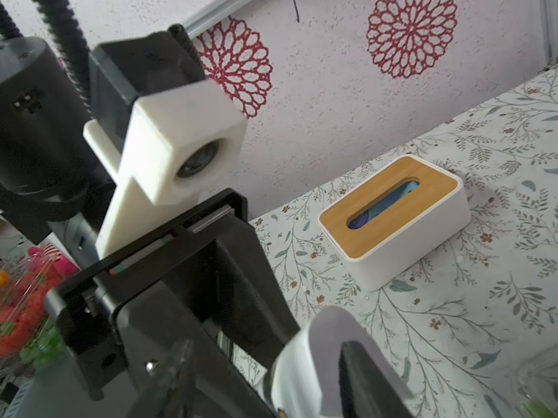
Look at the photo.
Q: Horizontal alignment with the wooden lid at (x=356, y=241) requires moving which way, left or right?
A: right
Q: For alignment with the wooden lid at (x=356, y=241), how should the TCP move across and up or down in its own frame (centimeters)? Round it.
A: right 12cm, down 18cm
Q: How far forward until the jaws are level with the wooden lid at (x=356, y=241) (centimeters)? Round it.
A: 29cm
